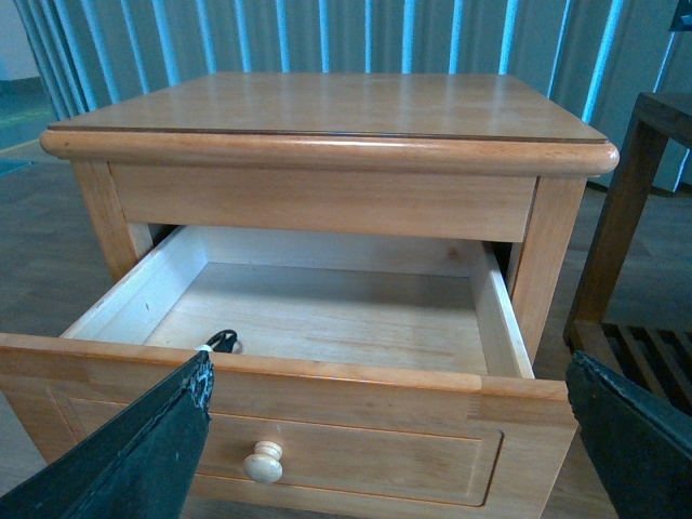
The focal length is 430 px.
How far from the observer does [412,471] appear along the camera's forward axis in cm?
27.7

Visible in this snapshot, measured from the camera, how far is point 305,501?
307mm

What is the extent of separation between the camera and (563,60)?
143.5 cm

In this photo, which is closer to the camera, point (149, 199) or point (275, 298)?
point (149, 199)

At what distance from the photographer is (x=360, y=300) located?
1.589ft

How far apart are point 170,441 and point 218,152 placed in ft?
1.00

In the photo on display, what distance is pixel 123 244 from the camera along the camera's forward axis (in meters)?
0.43

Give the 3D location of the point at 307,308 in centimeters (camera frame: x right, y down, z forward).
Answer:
(-4.3, 4.8, 47.3)

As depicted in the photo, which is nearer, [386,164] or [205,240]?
[386,164]

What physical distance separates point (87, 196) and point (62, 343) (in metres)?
0.19

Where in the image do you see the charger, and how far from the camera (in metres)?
(222, 342), 0.394 metres

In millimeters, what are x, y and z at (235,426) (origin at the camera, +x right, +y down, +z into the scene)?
(-71, 104, 275)

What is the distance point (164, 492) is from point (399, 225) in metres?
0.32

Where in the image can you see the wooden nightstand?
[325,108]

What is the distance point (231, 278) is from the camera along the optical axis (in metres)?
0.53

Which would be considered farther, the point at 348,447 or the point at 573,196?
the point at 573,196

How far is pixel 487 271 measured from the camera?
1.357 ft

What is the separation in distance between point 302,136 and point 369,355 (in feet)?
0.68

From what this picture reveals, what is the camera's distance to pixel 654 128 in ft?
1.88
